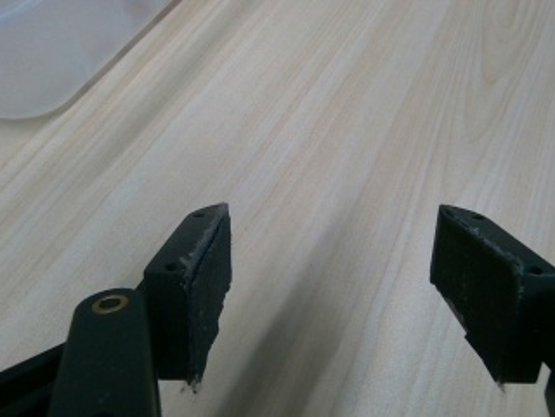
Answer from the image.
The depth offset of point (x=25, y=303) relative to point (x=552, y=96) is -7.3 centimeters.
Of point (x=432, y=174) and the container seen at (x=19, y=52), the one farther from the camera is point (x=432, y=174).
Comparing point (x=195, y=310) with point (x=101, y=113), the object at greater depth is point (x=101, y=113).
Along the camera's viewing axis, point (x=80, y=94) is 15.8 centimeters out.
